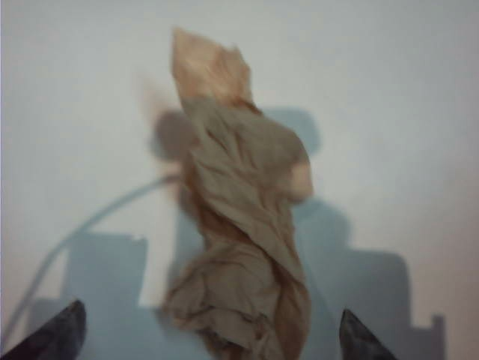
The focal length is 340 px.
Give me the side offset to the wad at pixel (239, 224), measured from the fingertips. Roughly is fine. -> Right 6 mm.
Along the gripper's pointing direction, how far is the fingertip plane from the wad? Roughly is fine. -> 49 mm.
